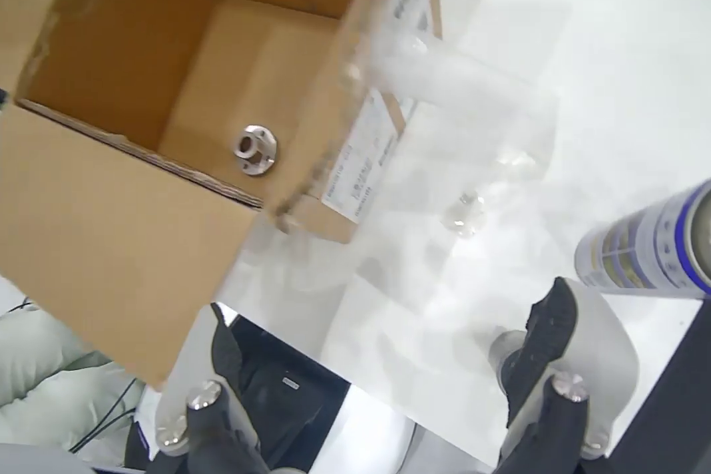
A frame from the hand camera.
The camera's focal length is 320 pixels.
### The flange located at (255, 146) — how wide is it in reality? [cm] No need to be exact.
5 centimetres

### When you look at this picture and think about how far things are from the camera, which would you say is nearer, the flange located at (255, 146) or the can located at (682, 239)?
the can

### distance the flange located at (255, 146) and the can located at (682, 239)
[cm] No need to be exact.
38 centimetres

